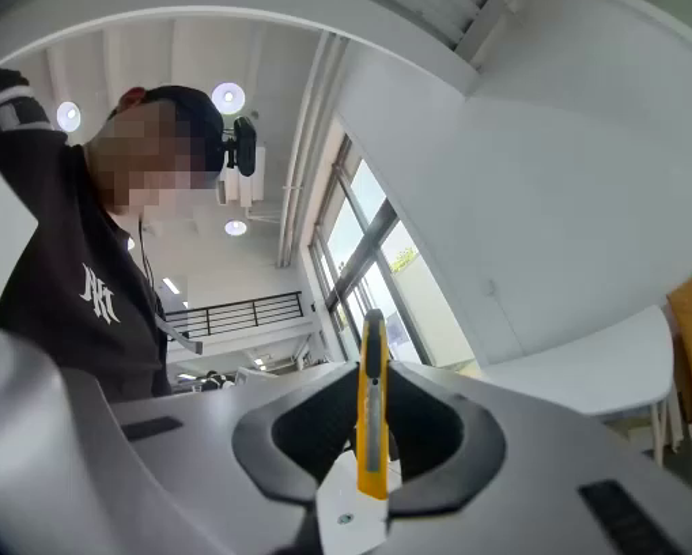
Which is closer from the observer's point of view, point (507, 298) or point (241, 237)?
point (507, 298)

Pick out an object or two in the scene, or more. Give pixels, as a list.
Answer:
- knife (370, 403)

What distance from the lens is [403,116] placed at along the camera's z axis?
1505mm

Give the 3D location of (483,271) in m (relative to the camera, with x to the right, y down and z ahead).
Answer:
(0.921, -0.028, 1.200)

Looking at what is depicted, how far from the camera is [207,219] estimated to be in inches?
198.18

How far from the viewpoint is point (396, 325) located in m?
2.691

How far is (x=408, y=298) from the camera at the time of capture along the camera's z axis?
2.430m

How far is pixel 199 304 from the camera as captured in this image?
5017 mm

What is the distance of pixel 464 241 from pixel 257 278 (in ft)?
18.560

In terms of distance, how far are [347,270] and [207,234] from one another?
15.437ft

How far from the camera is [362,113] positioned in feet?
6.660

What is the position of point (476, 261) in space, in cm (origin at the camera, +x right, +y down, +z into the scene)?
(89.3, -9.6, 123.5)

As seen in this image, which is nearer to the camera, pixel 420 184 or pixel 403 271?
pixel 420 184

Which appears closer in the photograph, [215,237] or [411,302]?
[411,302]

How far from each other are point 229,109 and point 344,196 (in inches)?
96.39

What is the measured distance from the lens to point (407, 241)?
2272mm

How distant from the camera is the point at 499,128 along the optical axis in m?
0.842

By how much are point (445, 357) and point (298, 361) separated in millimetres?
5862
